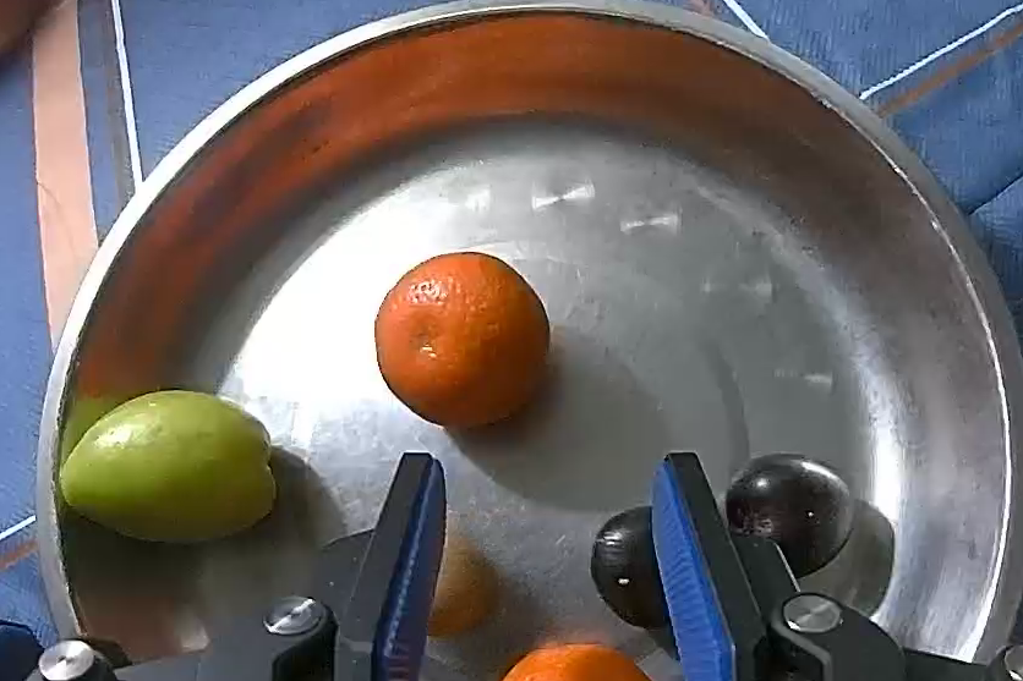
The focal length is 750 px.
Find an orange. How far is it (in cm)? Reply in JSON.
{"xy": [460, 333], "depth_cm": 15.5}
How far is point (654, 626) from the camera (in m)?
0.147
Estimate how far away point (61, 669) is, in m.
0.062
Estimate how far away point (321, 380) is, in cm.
19.1
